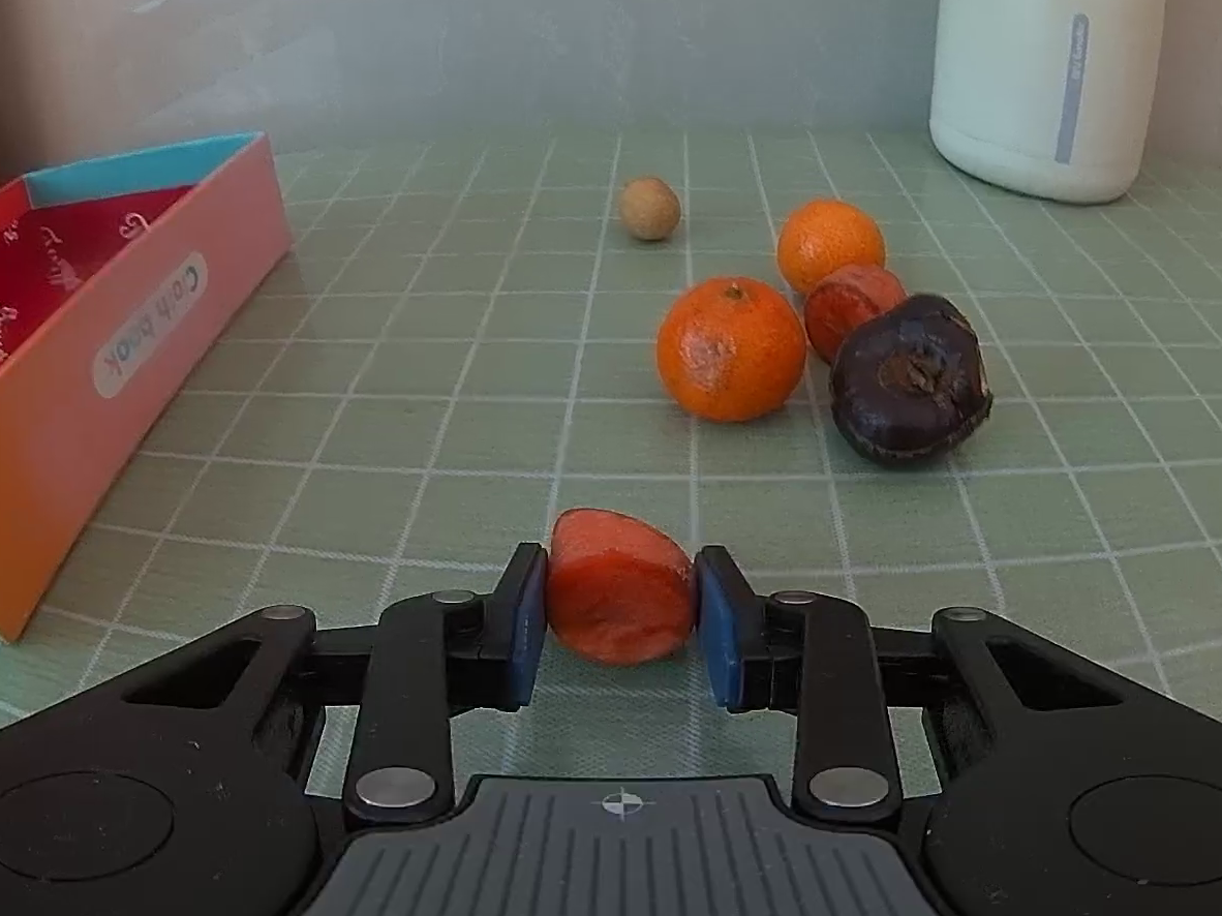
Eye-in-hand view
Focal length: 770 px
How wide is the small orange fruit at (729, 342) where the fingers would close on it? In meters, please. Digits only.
0.041
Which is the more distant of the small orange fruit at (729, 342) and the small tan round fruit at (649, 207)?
small tan round fruit
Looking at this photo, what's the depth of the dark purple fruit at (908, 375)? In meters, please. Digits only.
0.198
